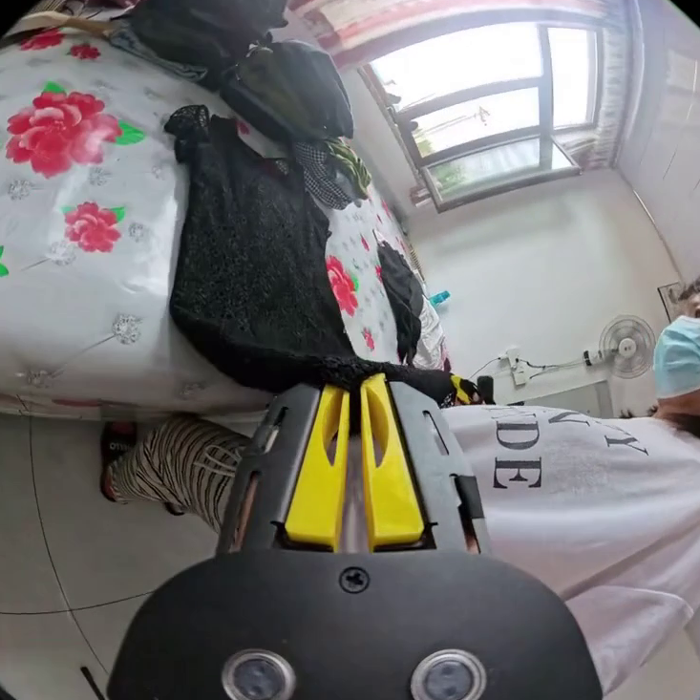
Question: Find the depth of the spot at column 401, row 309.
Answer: about 123.7cm

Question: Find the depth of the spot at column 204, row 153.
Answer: about 37.1cm

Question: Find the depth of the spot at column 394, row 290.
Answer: about 127.9cm

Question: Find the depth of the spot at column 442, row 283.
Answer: about 242.7cm

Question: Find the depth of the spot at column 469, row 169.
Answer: about 220.4cm

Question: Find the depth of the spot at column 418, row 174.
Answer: about 218.2cm

